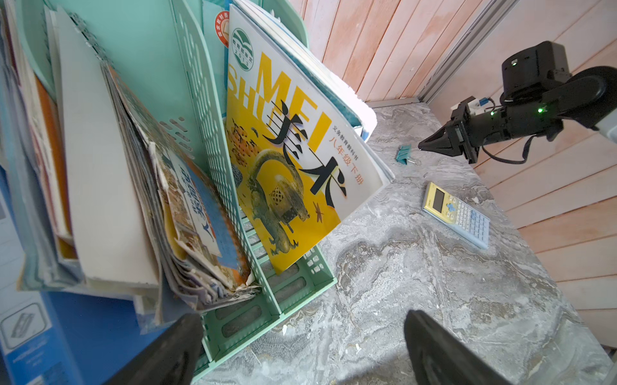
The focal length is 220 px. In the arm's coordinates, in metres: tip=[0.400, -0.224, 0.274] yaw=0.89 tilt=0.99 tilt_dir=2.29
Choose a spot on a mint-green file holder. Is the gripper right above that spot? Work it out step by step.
Mint-green file holder: at (148, 34)
Going straight down, the gripper lands at: (263, 322)
Gap right in the image ≈ -0.130 m
Gap up in the image ≈ 0.203 m
Image right, in the arm's axes = (cos(yaw), sin(yaw)) = (cos(0.89), sin(0.89)) = (0.629, 0.777)
Image up, in the arm's axes = (-sin(yaw), cos(yaw)) = (-0.777, 0.629)
Move = gap right × image right + gap up × image up = -0.130 × (0.629, 0.777) + 0.203 × (-0.777, 0.629) = (-0.240, 0.027) m
New position = tip + move = (0.400, -0.224) + (-0.240, 0.027) = (0.160, -0.197) m
Length of the move = √((-0.240)² + 0.027²) = 0.242 m
Lined up (within 0.02 m)? 0.242 ≥ 0.02, so no
